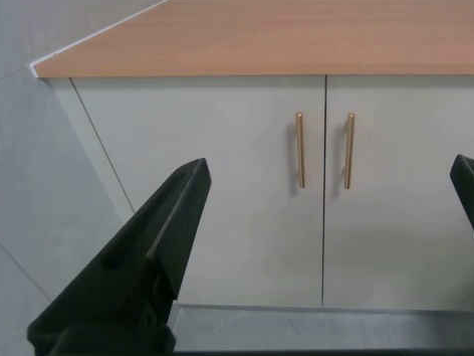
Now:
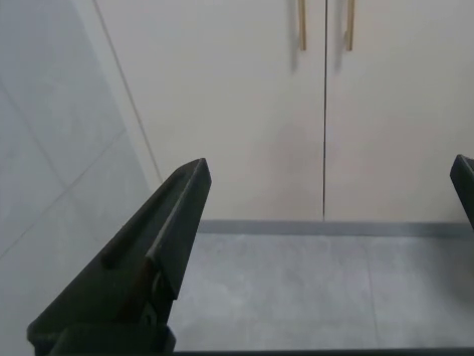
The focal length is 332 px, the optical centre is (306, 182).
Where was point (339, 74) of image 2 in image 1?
[337, 200]
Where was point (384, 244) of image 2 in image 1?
[380, 321]
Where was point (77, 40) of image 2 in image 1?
[82, 180]
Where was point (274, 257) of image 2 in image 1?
[274, 336]
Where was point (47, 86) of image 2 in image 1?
[55, 238]
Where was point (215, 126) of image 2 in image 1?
[216, 236]
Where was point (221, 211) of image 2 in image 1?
[222, 298]
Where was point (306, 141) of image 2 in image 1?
[305, 247]
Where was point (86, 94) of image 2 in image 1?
[91, 225]
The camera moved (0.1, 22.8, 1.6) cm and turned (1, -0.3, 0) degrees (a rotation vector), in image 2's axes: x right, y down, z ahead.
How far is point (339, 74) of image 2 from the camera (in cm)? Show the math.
Match in image 1: (337, 200)
Lens distortion: small
Corrected for the turn = (337, 200) rotated by (-1, 0.3, 0) degrees = (339, 206)
Disparity in y = 206 - 74 = 132 px
Pixels from centre = 206 - 182 = 24 px
Depth = (focal length * move down - pixels from centre * move ahead) / disparity = (332 * 22.8 - 24 * 1.6) / 132 = (7569.6 - 38.4) / 132 = 7531.2 / 132 = 57.1 cm
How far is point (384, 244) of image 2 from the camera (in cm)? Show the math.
Match in image 1: (380, 321)
Lens distortion: small
Corrected for the turn = (380, 321) rotated by (-1, 0.3, 0) degrees = (382, 328)
Disparity in y = 328 - 244 = 84 px
Pixels from centre = 328 - 182 = 146 px
Depth = (focal length * move down - pixels from centre * move ahead) / disparity = (332 * 22.8 - 146 * 1.6) / 84 = (7569.6 - 233.6) / 84 = 7336 / 84 = 87.3 cm
